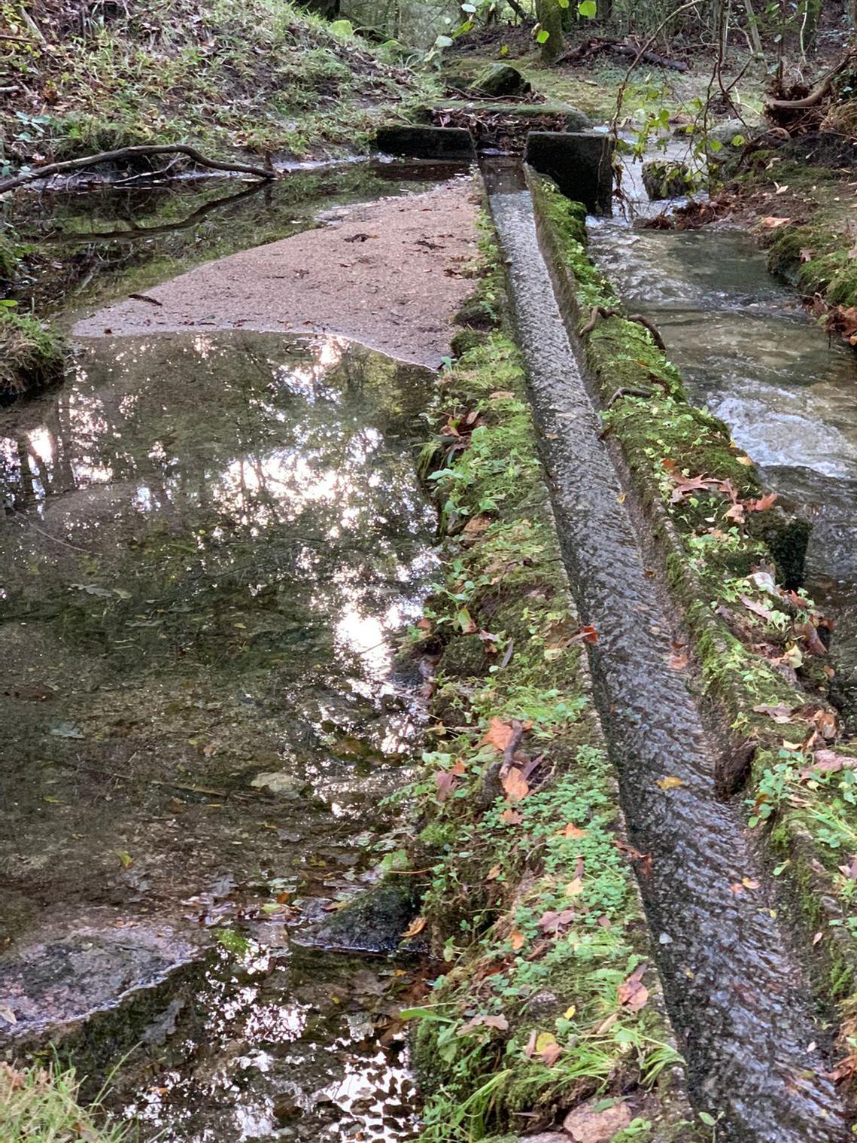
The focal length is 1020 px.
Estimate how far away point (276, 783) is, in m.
3.191
